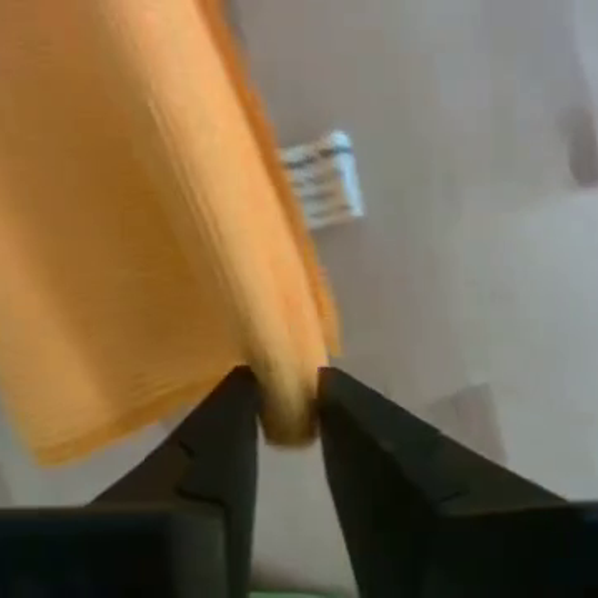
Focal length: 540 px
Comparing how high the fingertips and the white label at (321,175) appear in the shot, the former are lower.
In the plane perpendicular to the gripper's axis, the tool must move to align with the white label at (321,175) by 0.4 inches to the right and 1.4 inches up.
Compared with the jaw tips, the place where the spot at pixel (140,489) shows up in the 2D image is lower.
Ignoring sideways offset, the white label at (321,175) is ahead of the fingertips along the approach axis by 2.1 inches.
